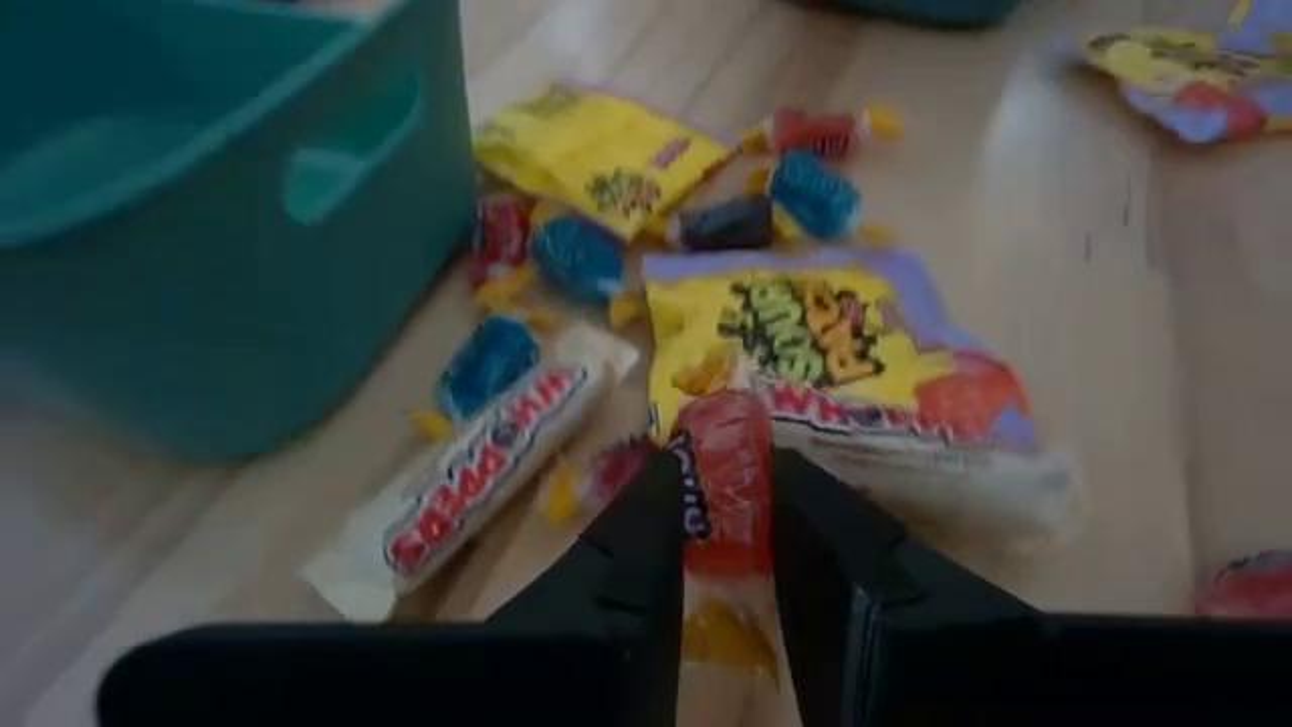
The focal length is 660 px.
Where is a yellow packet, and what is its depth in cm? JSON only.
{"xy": [598, 154], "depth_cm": 21.7}
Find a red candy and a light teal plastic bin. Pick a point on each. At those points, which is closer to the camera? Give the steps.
Red candy: at (499, 243), depth ≈ 18.9 cm
Light teal plastic bin: at (239, 174), depth ≈ 11.0 cm
Compare the depths: 11.0 < 18.9
Closer to the camera: light teal plastic bin
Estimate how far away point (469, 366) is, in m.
0.162
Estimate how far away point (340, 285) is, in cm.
14.5
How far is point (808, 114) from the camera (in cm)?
22.7
